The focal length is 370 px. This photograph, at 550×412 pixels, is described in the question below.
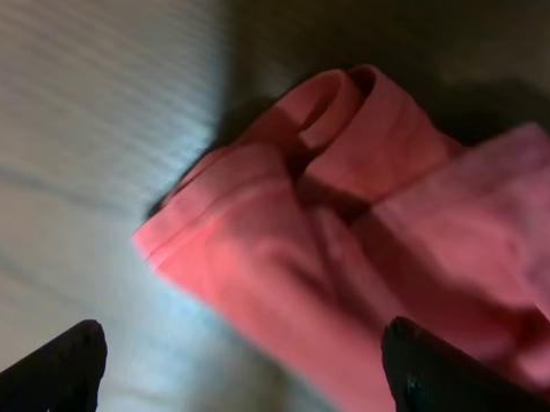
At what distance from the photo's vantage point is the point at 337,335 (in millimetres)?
126

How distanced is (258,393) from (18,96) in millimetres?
189

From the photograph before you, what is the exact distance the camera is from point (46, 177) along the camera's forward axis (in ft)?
0.520

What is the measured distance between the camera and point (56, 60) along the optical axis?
0.137 meters

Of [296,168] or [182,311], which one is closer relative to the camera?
[296,168]

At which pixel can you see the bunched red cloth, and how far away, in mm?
[379, 230], 136 mm

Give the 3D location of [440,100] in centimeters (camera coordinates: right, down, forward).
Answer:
(5.9, -3.8, 13.9)

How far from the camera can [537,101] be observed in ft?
0.451

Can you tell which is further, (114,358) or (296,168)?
(114,358)

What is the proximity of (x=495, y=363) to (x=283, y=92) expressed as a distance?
12.8 centimetres

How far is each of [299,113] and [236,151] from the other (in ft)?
0.088

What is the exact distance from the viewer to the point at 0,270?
0.181 m

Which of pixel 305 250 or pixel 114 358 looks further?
pixel 114 358

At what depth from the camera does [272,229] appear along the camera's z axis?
122 mm

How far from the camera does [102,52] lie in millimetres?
136

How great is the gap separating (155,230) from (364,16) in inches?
4.26

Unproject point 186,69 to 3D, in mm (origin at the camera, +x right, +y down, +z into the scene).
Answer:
(-34, -51, 138)

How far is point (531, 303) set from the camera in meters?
0.137
